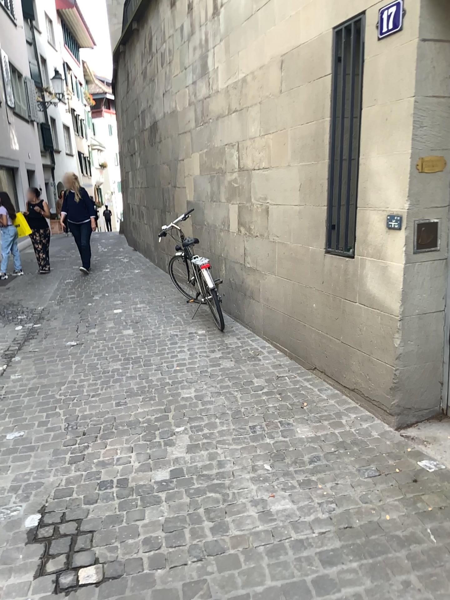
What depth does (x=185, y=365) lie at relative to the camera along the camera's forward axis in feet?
13.3

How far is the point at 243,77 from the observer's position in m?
4.51

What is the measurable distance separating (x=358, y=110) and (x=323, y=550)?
2494mm

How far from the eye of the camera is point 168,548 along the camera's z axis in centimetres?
209

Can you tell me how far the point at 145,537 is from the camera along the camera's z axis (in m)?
2.18

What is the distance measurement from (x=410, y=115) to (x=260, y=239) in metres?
1.99

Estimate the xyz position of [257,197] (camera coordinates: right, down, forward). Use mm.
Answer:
(299, -852, 4398)

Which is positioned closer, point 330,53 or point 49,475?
point 49,475

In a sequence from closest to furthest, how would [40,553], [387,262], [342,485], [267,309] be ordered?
[40,553] < [342,485] < [387,262] < [267,309]

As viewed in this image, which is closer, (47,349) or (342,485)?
(342,485)

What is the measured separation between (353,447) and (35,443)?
190 cm

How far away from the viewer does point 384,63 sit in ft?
8.82

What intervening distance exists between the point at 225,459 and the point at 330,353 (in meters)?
1.20

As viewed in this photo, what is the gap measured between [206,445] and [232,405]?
0.51 m

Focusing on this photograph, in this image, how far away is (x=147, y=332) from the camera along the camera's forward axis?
195 inches

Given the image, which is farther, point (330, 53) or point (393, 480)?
point (330, 53)

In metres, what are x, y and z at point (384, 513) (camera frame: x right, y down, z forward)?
(0.71, 0.97, 2.19)

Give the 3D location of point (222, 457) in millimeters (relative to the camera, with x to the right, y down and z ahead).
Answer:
(-7, 897, 2732)

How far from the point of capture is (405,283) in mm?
2787

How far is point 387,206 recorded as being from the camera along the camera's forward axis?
2.81 m

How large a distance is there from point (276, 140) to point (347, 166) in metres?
0.79

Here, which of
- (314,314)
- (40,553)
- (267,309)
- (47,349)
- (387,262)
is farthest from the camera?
(47,349)

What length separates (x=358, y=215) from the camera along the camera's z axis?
9.93 ft
